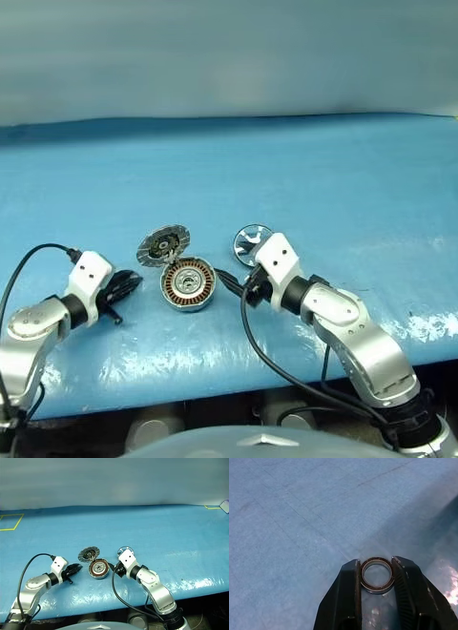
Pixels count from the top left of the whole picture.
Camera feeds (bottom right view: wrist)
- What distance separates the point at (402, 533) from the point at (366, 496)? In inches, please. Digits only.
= 1.6
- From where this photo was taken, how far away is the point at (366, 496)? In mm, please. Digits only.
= 141
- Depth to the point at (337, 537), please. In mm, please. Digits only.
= 124
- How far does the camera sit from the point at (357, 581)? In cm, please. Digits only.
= 7.9
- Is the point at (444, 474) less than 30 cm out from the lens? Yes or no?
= yes
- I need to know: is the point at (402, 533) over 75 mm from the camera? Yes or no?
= yes
